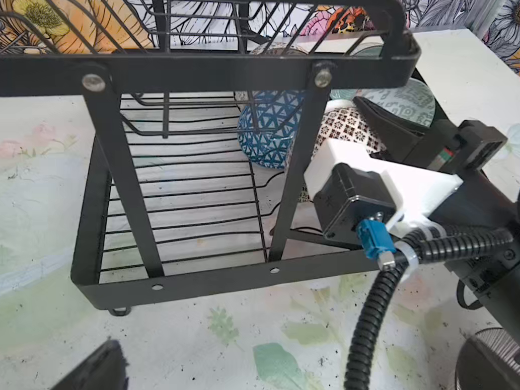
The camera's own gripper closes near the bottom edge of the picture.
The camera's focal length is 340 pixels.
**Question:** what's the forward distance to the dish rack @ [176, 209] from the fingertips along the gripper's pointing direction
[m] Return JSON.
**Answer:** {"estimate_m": 0.253}

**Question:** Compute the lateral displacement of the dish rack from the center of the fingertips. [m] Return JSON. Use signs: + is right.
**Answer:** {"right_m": -0.124}

